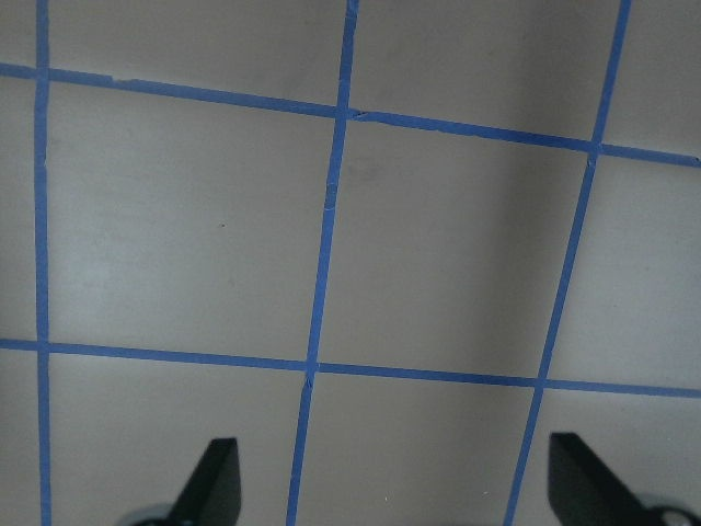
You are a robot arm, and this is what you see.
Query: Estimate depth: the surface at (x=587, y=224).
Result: 0.490 meters
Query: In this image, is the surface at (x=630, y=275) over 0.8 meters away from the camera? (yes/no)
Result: No
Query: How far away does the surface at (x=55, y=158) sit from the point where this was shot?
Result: 0.427 meters
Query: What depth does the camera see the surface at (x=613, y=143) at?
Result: 0.474 meters
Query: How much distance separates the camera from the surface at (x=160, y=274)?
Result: 0.459 meters
